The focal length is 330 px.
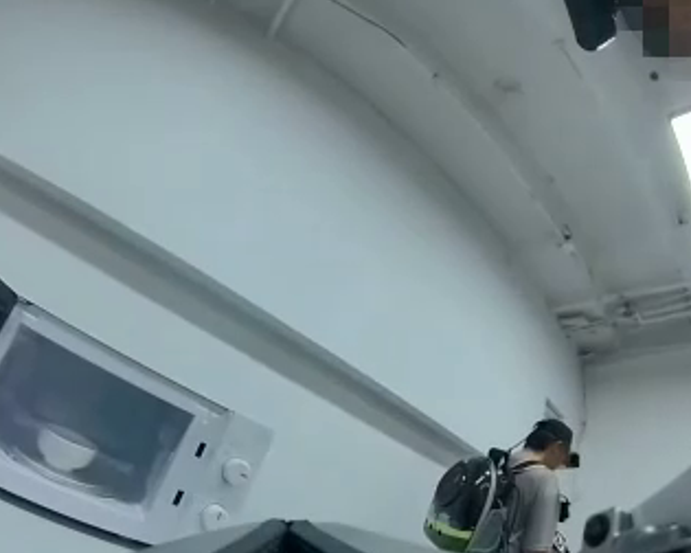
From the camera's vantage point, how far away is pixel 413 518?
1530 mm

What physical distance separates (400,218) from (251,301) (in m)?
1.068

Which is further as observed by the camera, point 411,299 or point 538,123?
point 538,123

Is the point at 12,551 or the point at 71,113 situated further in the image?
the point at 71,113

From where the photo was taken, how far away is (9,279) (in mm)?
860

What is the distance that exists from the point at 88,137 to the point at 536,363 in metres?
3.219

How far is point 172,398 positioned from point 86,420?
5.05 inches

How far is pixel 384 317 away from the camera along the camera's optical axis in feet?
5.445

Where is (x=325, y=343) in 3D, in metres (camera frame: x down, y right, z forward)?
(0.285, -0.081, 1.411)

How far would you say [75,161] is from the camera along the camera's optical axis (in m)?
1.034

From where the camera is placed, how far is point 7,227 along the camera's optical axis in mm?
911

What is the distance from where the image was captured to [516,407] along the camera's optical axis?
2228 mm

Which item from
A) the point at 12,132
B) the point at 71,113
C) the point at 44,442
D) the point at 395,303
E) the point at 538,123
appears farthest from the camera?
the point at 538,123

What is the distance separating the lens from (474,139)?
2.181m

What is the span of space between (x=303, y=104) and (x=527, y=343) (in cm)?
230.9

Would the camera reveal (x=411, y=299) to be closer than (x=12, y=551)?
No

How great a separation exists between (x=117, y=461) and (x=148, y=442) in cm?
5.6

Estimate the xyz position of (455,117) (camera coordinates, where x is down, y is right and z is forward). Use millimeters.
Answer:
(-1010, 701, 2110)

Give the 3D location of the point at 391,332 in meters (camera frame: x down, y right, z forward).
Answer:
(0.272, 0.233, 1.657)

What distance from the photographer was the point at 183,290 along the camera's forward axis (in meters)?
1.254

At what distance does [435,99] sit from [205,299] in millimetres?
1820

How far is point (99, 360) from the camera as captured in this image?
34.2cm

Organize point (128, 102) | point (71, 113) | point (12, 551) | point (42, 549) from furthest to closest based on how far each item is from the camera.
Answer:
point (128, 102), point (71, 113), point (42, 549), point (12, 551)
